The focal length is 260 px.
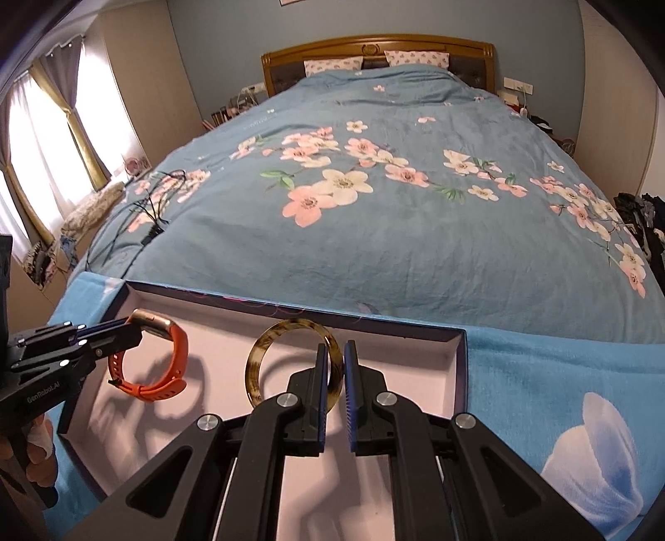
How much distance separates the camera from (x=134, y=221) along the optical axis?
581 mm

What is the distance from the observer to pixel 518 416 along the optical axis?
10.6 centimetres

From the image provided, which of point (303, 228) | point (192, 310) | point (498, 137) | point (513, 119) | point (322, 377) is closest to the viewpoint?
point (322, 377)

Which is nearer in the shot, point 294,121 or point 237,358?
point 237,358

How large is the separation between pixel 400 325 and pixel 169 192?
0.858 meters

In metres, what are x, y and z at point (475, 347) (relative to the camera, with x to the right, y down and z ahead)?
(0.087, 0.037, 0.138)

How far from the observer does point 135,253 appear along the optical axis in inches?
18.92

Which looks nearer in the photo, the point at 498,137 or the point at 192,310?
the point at 192,310

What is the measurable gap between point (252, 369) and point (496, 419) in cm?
14.7

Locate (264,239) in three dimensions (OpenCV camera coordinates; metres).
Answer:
(-0.098, -0.068, 0.347)

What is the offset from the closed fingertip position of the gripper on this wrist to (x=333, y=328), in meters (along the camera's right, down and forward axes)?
(-0.001, -0.013, 0.019)

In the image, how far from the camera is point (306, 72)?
1.389m

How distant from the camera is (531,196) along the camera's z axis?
374 millimetres

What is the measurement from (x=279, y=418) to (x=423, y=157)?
1.964 ft

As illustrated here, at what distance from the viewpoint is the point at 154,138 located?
161.1 cm

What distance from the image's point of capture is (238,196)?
1.297 feet

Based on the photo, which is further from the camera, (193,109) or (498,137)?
(193,109)

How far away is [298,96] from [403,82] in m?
0.624

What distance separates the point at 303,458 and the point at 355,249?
0.246 m

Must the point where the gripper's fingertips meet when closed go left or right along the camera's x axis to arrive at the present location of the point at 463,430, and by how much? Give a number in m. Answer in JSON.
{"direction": "right", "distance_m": 0.036}

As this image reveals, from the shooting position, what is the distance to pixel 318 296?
32.4cm

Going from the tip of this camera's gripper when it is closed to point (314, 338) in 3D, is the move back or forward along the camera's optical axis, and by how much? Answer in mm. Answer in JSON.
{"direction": "forward", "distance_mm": 31}

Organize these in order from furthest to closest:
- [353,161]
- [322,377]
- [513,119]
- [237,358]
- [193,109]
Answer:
[193,109]
[513,119]
[353,161]
[237,358]
[322,377]

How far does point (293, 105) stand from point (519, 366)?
138.3 centimetres

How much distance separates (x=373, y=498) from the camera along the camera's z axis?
0.327 feet

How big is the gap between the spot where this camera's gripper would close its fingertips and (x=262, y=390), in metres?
0.056

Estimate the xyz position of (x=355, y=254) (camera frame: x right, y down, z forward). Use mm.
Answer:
(26, -42, 313)
